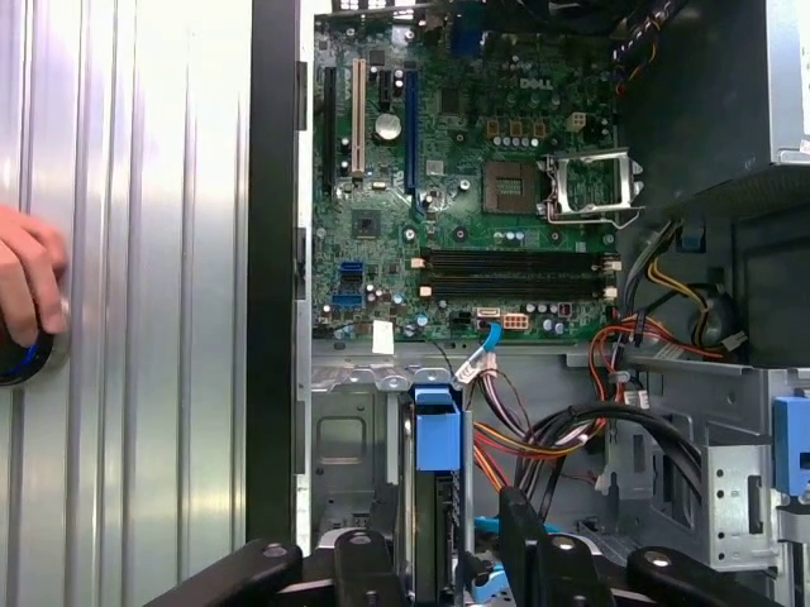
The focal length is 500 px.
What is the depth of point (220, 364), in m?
0.381
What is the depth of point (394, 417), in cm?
23.8
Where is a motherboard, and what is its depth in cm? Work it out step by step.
Pixel: (446, 123)
Opposite edges: (463, 338), (468, 25)
Apparent size = √((468 - 463)² + (338 - 25)²) = 313 px
Real size ≈ 24.0 cm
Distance = focal length × real size / apparent size = 500 × 24.0 / 313 = 38.3 cm
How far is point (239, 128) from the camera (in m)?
0.389
